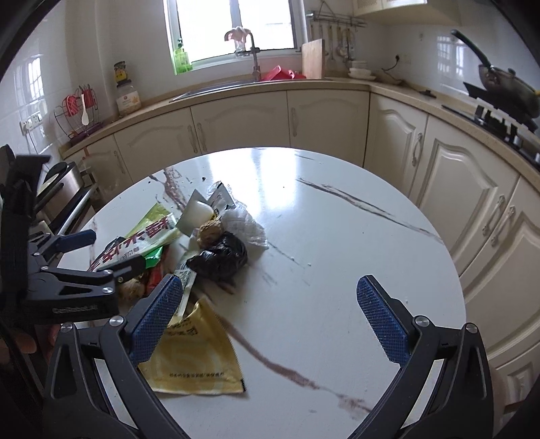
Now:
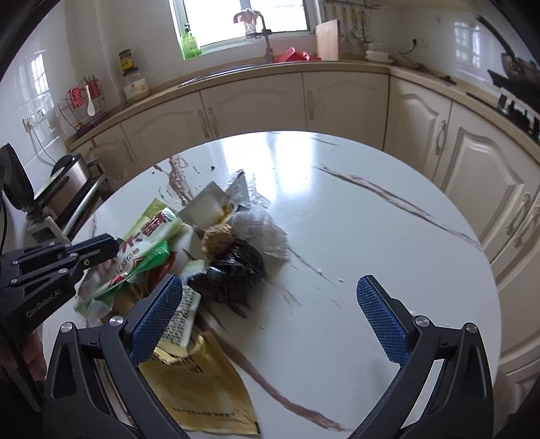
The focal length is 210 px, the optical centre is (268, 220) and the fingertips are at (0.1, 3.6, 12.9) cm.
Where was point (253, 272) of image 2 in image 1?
[238, 256]
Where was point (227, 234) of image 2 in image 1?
[217, 227]
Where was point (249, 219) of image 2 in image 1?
[235, 216]
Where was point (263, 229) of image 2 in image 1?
[245, 224]
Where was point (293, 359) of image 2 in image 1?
[271, 325]
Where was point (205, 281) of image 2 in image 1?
[200, 261]
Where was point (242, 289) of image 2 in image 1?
[229, 270]
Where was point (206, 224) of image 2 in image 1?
[200, 223]
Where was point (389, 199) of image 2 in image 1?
[354, 202]
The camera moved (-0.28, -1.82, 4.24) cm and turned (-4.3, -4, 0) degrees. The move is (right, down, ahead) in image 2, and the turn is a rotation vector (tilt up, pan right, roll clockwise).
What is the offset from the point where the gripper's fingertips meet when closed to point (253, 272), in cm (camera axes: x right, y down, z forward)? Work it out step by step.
Same point in image 1: (238, 256)
Lens distortion: small
Corrected for the turn = (238, 256) rotated by (4.3, 4, 0) degrees = (253, 240)
Disparity in y = 240 − 272 = -32 px
Pixels from centre = 240 − 220 = 20 px
Depth = (focal length × move down − pixels from centre × move ahead) ÷ disparity = (210 × (-1.82) − 20 × 4.24) ÷ (-32) = (-382.2 − 84.8) ÷ (-32) = -467 ÷ (-32) = 14.6 cm
Right of the camera = (x − centre x) × depth ÷ focal length = (253 − 268) × 14.6 ÷ 210 = -1.0 cm
Down from the camera = (y − centre y) × depth ÷ focal length = (272 − 220) × 14.6 ÷ 210 = 3.6 cm
Offset = (right, down, depth) − fingertips = (-1.0, 3.6, 14.6) − (0.1, 3.6, 12.9) = (-1.1, 0.0, 1.7) cm
Would the fingertips close on that exact spot? no
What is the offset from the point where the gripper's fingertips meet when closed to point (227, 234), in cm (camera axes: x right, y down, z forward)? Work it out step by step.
Same point in image 1: (217, 227)
Lens distortion: small
Corrected for the turn = (217, 227) rotated by (4.3, 4, 0) degrees = (232, 211)
Disparity in y = 211 − 234 = -23 px
Pixels from centre = 211 − 220 = -9 px
Depth = (focal length × move down − pixels from centre × move ahead) ÷ disparity = (210 × (-1.82) − (-9) × 4.24) ÷ (-23) = (-382.2 − (-38.16)) ÷ (-23) = -344.04 ÷ (-23) = 15.0 cm
Right of the camera = (x − centre x) × depth ÷ focal length = (227 − 268) × 15.0 ÷ 210 = -2.9 cm
Down from the camera = (y − centre y) × depth ÷ focal length = (234 − 220) × 15.0 ÷ 210 = 1.0 cm
Offset = (right, down, depth) − fingertips = (-2.9, 1.0, 15.0) − (0.1, 3.6, 12.9) = (-3.0, -2.6, 2.1) cm
Would the fingertips close on that exact spot? no
